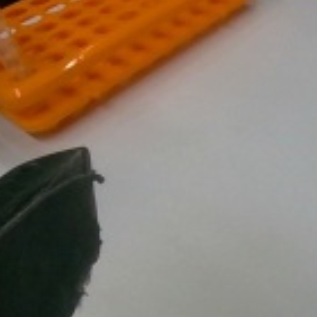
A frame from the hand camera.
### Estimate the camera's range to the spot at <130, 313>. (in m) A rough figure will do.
0.26 metres

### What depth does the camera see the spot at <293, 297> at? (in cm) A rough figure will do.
24 centimetres

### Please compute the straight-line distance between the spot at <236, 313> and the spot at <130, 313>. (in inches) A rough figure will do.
2 inches

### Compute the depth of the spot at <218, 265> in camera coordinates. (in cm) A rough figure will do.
26 centimetres

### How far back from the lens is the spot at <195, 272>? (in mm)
263 millimetres

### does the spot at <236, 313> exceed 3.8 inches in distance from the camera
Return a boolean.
True

